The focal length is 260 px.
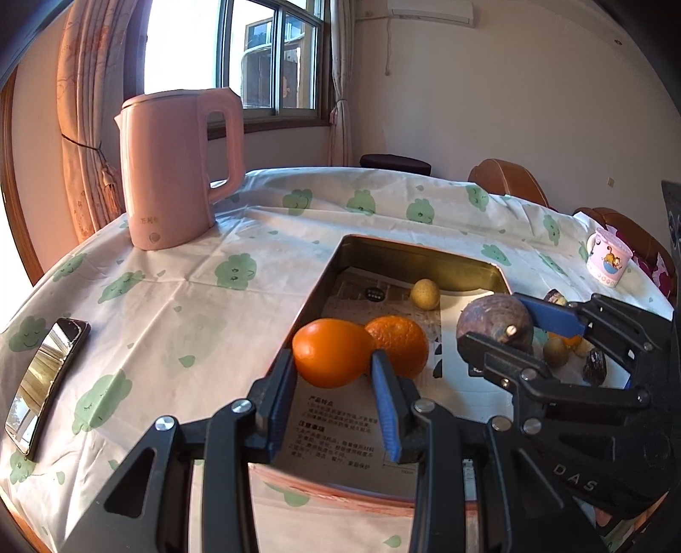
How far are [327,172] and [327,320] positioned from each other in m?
0.337

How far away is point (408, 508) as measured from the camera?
73 millimetres

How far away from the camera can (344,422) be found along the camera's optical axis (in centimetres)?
13.7

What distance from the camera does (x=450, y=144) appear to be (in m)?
1.923

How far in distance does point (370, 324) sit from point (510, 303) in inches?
3.40

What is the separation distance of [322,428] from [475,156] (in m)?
2.541

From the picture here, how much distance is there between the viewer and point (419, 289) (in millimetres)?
210

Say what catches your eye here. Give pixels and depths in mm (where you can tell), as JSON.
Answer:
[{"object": "pink printed cup", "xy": [607, 261]}, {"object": "metal tray", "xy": [419, 251], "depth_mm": 220}, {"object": "small yellow-green fruit", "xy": [426, 293], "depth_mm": 206}, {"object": "pink kettle", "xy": [177, 168], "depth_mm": 260}, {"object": "phone", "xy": [45, 378]}, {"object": "mandarin", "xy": [402, 342], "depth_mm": 145}]

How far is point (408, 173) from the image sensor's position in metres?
0.399

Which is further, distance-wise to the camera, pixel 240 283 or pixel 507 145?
pixel 507 145

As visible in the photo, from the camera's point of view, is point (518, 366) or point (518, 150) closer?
point (518, 366)

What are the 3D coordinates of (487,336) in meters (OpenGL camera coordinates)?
(0.080, -0.024, -0.117)

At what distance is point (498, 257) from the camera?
31.1 centimetres

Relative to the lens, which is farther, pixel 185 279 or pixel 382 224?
pixel 382 224

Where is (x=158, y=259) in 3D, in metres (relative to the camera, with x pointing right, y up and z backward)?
(-0.219, 0.040, -0.273)

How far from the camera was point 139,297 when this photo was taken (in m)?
0.213

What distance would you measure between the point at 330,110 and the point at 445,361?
7.730 feet

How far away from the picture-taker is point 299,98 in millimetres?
1698
